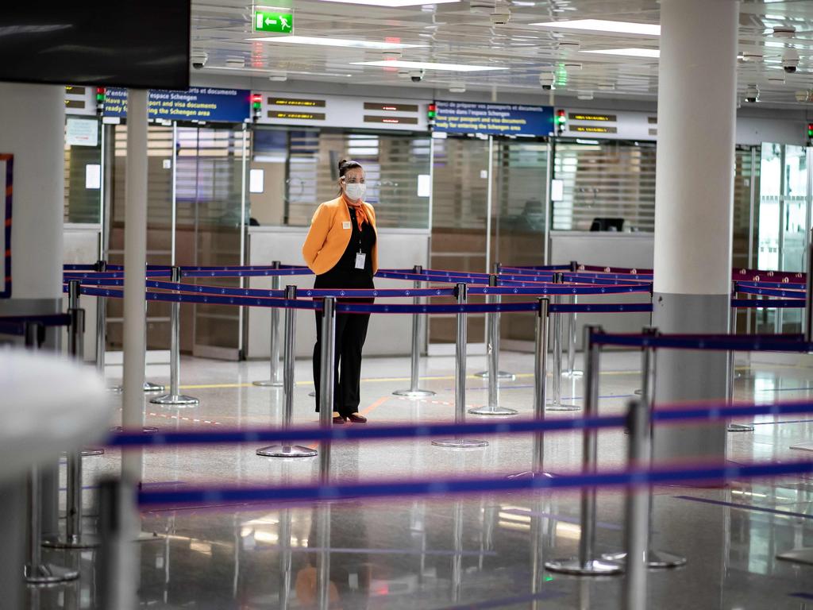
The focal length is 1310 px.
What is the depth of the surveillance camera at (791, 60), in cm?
1296.5
